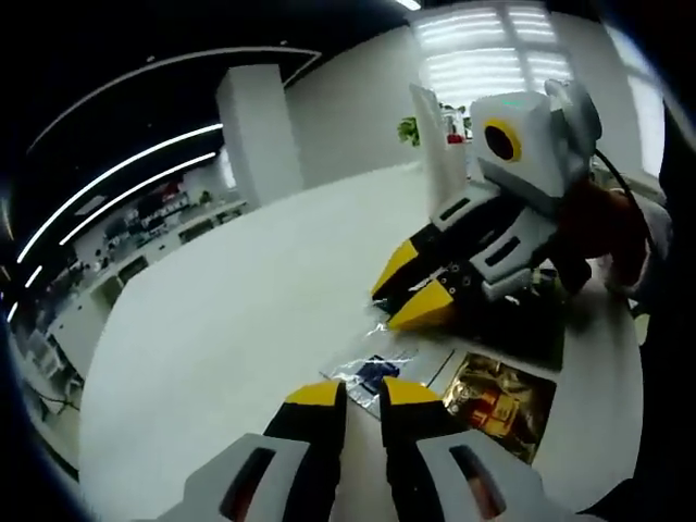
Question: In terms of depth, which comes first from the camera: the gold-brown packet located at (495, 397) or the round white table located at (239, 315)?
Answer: the gold-brown packet

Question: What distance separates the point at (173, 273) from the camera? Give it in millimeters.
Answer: ~426 millimeters

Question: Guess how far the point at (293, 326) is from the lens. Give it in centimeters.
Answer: ~18.7 centimeters

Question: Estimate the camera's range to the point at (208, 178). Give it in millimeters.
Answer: ~4189 millimeters

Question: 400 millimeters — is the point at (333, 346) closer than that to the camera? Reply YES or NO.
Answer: YES

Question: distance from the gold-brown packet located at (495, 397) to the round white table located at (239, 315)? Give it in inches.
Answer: ~9.1 inches

